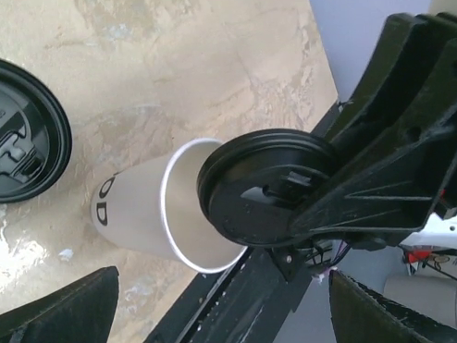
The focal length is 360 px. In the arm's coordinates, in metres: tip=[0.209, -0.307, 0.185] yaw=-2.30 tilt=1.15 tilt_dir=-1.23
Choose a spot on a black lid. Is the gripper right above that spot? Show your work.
Black lid: at (264, 188)
Where the gripper would land: (52, 264)
Offset right in the image ≈ 0.044 m
Offset up in the image ≈ 0.045 m
Image right, in the arm's axes = (cos(yaw), sin(yaw)) = (cos(-2.30), sin(-2.30)) = (-0.666, -0.746)
Image up, in the arm's axes = (-sin(yaw), cos(yaw)) = (0.746, -0.666)
Move = offset right × image right + offset up × image up = 0.044 × (-0.666, -0.746) + 0.045 × (0.746, -0.666) = (0.004, -0.063) m
Goal = tip + move = (0.209, -0.307) + (0.004, -0.063) = (0.213, -0.370) m
Length of the move = √(0.004² + (-0.063)²) = 0.063 m
Lined up (within 0.02 m)? 0.063 ≥ 0.02, so no
